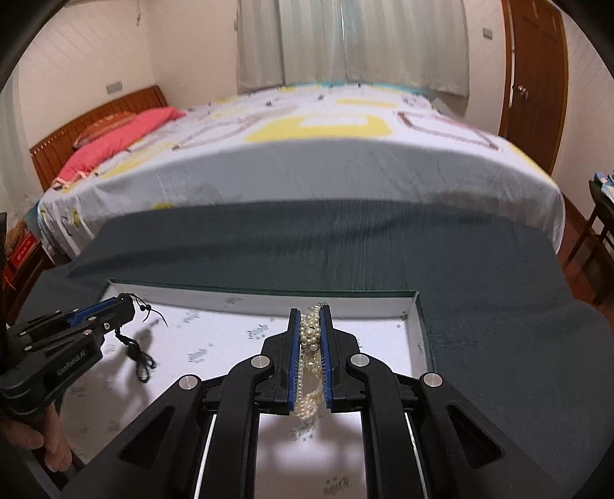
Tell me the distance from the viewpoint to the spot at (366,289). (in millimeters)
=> 227 millimeters
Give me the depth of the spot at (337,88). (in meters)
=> 1.142 meters
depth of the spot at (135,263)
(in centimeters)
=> 28.6 centimeters
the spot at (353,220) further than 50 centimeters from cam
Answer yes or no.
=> no
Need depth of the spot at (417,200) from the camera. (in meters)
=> 0.329 meters
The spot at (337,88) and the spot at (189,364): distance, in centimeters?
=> 149.7 centimeters
